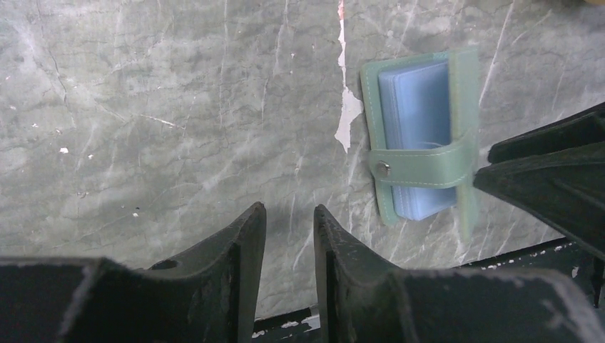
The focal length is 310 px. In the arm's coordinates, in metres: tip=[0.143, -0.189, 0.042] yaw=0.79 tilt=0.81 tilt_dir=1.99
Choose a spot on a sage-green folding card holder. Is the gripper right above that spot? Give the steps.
Sage-green folding card holder: pixel (441, 167)
Going straight down, the gripper lands at: (268, 194)
Error right in the picture ≈ 0.072 m
Error up in the picture ≈ 0.021 m
Picture right, in the arm's axes = (cos(yaw), sin(yaw)) = (cos(0.79), sin(0.79)) = (0.704, 0.710)
Picture up, in the arm's axes = (-sin(yaw), cos(yaw)) = (-0.710, 0.704)
Move = error right × picture right + error up × picture up = 0.072 × (0.704, 0.710) + 0.021 × (-0.710, 0.704) = (0.036, 0.066) m
Target = tip + move = (0.143, -0.189) + (0.036, 0.066) = (0.179, -0.123) m
Length of the move = √(0.036² + 0.066²) = 0.075 m
Lined up (within 0.02 m)? 0.075 ≥ 0.02, so no
